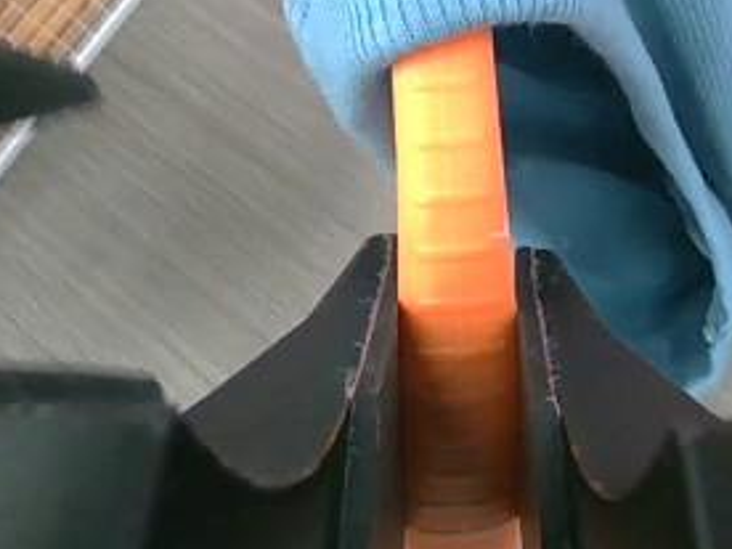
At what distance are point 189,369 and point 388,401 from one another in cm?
38.3

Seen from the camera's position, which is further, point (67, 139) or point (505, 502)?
point (67, 139)

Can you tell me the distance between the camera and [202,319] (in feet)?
1.558

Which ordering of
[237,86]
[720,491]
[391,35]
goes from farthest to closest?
[237,86]
[391,35]
[720,491]

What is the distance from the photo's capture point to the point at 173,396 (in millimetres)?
471

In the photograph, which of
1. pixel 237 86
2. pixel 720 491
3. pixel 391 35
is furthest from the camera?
pixel 237 86

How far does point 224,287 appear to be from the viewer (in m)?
0.475

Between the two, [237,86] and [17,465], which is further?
[237,86]

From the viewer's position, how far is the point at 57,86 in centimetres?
27.8

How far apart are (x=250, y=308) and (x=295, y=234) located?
0.124 feet

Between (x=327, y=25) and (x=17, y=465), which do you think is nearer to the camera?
(x=17, y=465)

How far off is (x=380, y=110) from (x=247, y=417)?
5.0 cm

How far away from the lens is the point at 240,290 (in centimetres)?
47.3

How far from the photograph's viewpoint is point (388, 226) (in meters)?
0.458

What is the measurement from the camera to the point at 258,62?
496 millimetres

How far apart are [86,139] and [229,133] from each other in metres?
0.075

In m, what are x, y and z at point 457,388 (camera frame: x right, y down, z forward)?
(0.010, 0.013, 0.118)

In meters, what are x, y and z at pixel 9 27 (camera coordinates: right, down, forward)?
(-0.175, -0.122, 0.523)

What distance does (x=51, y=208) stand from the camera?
51.2cm

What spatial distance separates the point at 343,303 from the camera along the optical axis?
11.7cm

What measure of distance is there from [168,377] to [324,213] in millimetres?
98

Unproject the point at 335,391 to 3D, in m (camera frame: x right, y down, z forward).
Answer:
(-0.002, 0.010, 0.092)
